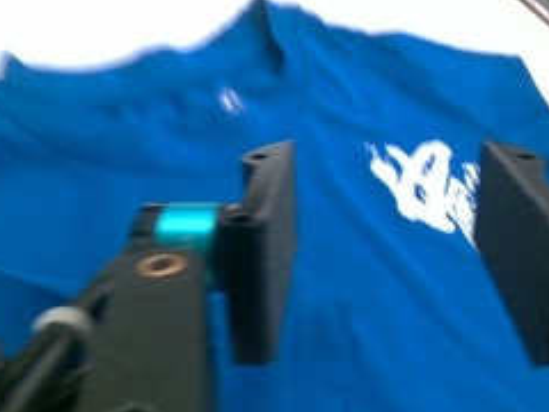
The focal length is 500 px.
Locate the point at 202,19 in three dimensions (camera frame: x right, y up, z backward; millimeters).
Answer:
(-35, 92, -246)

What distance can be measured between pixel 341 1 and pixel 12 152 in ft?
0.74

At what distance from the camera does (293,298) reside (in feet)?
0.56

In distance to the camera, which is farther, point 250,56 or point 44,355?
point 250,56

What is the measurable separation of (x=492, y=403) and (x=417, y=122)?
0.14 metres

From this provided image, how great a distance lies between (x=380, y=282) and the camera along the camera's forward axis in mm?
188

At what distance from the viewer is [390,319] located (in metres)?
0.18

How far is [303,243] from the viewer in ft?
0.61

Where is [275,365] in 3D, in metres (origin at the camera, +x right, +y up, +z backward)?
(0.001, -0.048, -0.156)

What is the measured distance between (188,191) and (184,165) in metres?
0.01

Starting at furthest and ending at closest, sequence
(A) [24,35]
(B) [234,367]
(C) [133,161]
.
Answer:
(A) [24,35] → (C) [133,161] → (B) [234,367]

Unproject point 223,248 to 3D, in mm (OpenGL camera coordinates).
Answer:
(-8, -7, -83)

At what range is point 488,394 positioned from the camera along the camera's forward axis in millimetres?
173

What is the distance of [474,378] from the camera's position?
175 millimetres

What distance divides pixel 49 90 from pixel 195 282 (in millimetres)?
131

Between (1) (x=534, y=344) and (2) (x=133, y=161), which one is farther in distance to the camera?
(2) (x=133, y=161)

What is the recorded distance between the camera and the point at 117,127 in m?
0.18

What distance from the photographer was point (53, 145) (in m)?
0.17

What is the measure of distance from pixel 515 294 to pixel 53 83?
16.2cm

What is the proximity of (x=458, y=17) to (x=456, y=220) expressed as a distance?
22.3 cm

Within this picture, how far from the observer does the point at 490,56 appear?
0.33 metres

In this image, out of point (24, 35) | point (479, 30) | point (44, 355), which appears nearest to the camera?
point (44, 355)

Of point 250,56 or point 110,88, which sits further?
point 250,56
